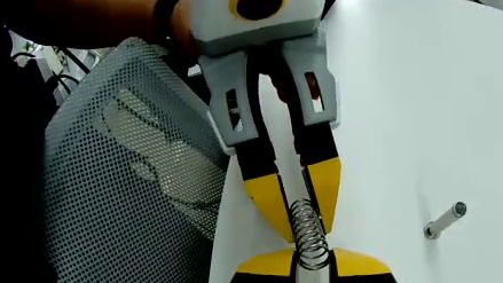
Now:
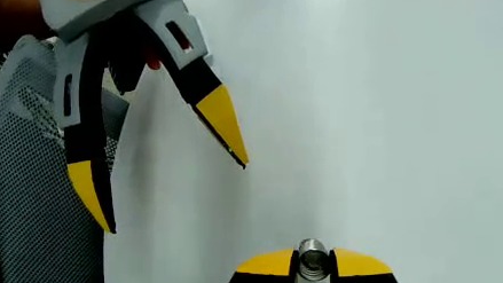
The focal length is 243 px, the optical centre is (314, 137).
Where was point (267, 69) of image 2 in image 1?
[366, 101]
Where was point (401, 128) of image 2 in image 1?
[470, 138]
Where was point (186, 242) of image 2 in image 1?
hidden
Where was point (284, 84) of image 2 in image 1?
[383, 112]
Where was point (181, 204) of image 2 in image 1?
hidden
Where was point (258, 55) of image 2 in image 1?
[355, 91]
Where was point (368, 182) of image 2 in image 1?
[459, 176]
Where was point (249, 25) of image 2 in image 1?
[338, 69]
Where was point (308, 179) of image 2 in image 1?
[419, 177]
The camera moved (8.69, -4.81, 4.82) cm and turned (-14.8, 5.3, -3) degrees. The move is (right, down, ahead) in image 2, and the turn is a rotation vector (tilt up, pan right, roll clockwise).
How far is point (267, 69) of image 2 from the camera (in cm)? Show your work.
Same point in image 1: (366, 101)
Lens distortion: small
Corrected for the turn = (366, 101) rotated by (14.8, -5.3, 3) degrees = (349, 36)
Shift in x = 349 - 267 = 82 px
Pixels from centre = 349 - 314 = 35 px
Depth = (focal length * move right - pixels from centre * move ahead) / shift = (243 * 8.69 - 35 * 4.82) / 82 = (2111.67 - 168.7) / 82 = 1942.97 / 82 = 23.7 cm
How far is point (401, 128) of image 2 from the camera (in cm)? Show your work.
Same point in image 1: (470, 138)
Lens distortion: too large to triangulate
Depth by eye ~ 21.1 cm
